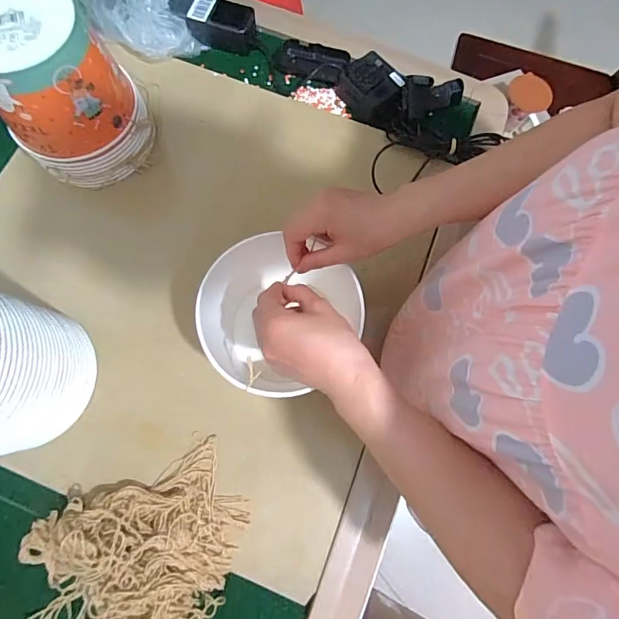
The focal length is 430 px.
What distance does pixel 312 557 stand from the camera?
513 mm

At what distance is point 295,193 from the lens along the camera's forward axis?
0.630 metres

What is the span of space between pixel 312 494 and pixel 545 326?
0.364m

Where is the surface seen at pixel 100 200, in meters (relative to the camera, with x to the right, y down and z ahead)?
(-0.292, -0.155, 0.588)

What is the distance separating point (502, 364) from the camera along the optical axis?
0.930 ft

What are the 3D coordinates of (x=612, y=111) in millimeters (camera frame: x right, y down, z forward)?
(244, -160, 331)

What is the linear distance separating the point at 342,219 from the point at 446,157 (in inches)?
11.78

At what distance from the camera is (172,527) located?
489 millimetres

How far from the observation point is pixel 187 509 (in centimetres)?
50.1

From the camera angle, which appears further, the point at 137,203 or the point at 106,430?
the point at 137,203

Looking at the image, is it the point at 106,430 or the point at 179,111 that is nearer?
the point at 106,430

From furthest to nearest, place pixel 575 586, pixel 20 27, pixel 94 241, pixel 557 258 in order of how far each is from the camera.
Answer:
pixel 94 241, pixel 20 27, pixel 557 258, pixel 575 586

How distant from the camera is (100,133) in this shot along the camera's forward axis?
0.509 m

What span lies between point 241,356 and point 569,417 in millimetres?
382

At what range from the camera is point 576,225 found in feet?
0.860

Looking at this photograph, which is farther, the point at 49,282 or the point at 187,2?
the point at 187,2

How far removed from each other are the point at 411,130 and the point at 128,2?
1.544 ft

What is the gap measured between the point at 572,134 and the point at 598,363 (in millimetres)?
219

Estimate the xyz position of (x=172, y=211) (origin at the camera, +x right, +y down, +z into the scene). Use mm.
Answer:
(-200, -145, 616)

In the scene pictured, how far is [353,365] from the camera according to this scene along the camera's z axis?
13.57 inches

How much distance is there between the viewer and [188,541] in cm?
48.9

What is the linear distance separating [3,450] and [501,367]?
1.589 ft

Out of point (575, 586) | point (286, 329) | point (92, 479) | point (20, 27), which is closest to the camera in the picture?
point (575, 586)
